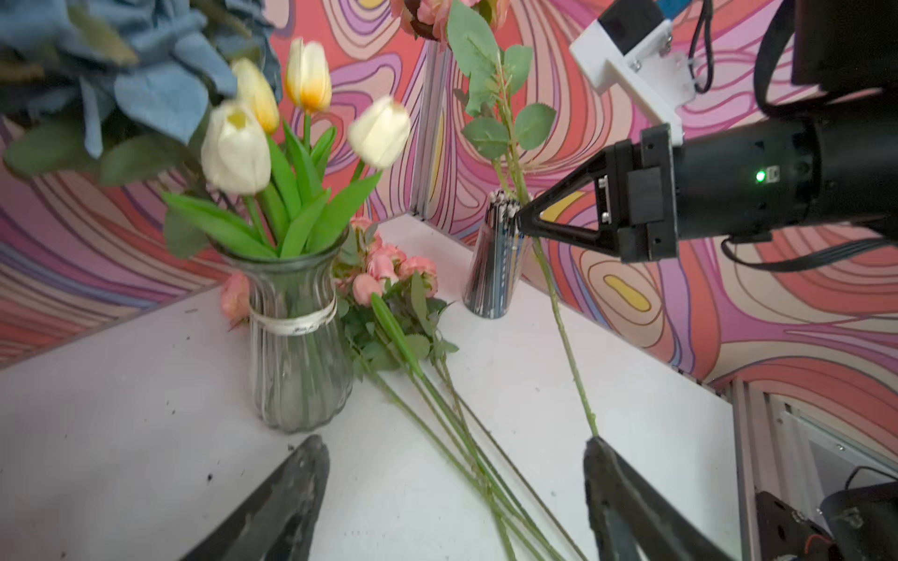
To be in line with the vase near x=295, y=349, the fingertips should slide 14cm left.
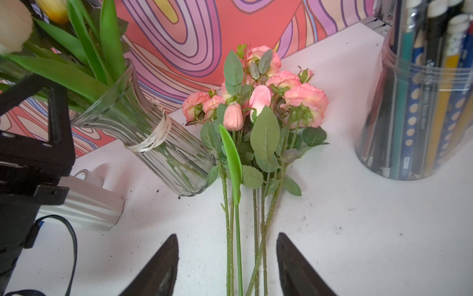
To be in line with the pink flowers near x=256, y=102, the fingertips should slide 5cm right.
